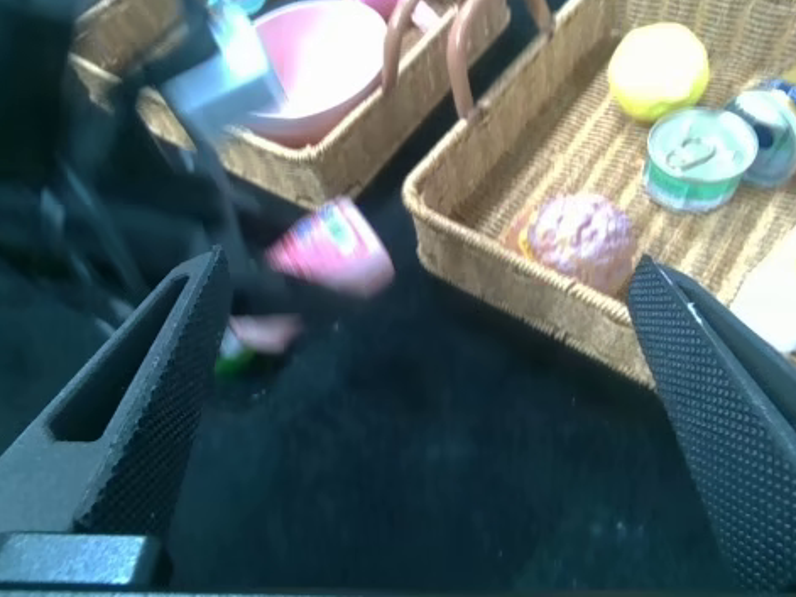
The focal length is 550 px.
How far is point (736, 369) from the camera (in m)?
0.089
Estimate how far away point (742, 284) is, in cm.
31.7
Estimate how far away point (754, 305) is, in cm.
31.2
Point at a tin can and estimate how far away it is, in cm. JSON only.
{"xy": [702, 139], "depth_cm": 36.6}
